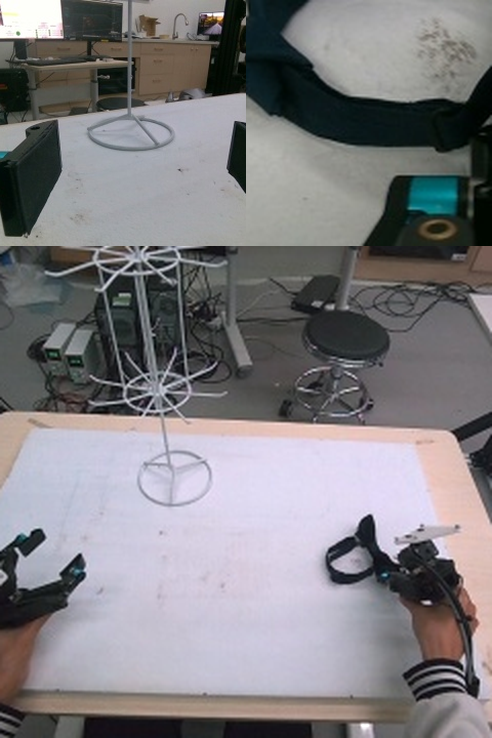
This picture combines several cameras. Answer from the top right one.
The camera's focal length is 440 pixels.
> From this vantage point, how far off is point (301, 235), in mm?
It's roughly 124 mm from the lens.
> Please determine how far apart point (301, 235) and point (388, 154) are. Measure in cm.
About 3.1 cm apart.
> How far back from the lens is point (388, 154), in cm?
Depth: 12.8 cm.
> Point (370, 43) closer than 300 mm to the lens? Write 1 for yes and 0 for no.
1
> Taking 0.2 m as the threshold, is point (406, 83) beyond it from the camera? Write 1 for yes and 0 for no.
0
